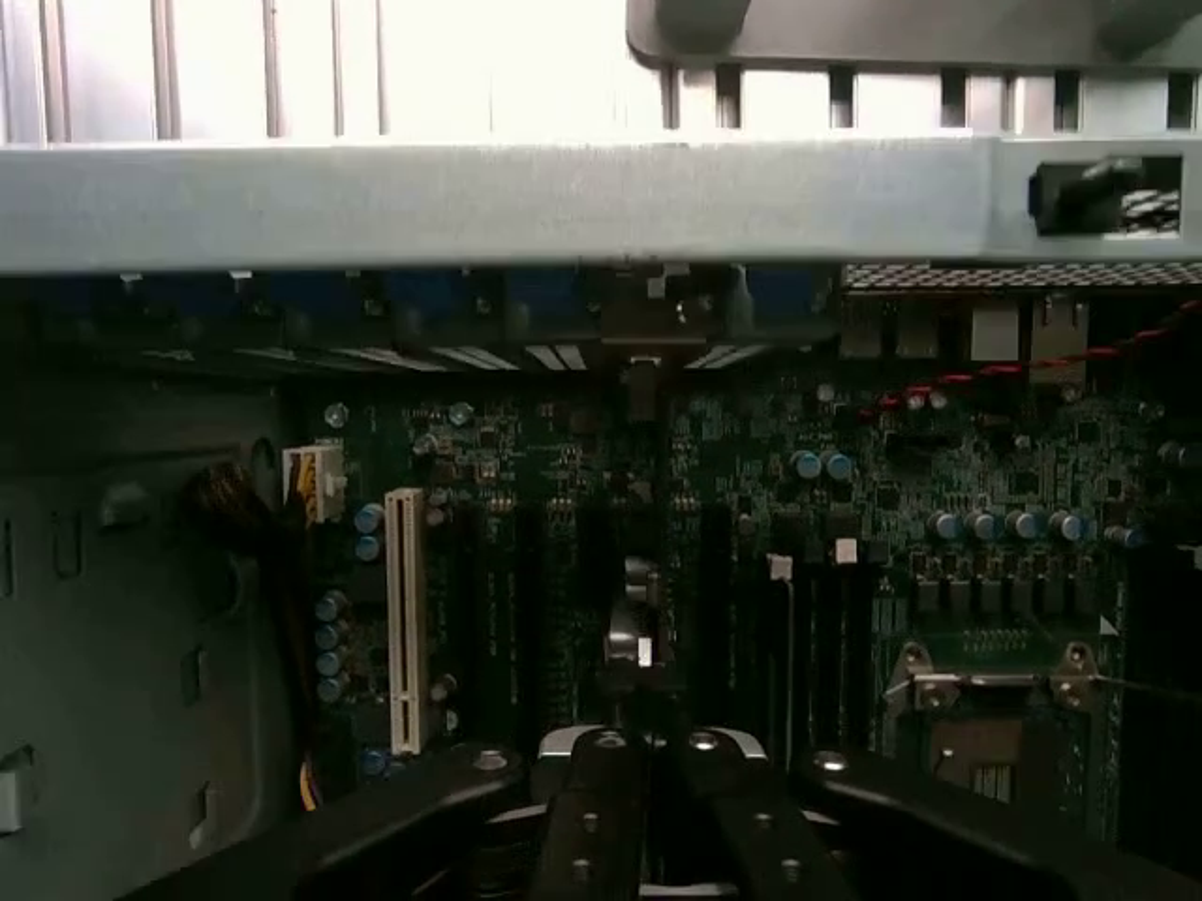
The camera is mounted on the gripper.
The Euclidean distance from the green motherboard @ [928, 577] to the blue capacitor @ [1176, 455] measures 3.6 inches.
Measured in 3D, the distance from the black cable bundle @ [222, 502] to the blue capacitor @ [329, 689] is 3.6 inches.
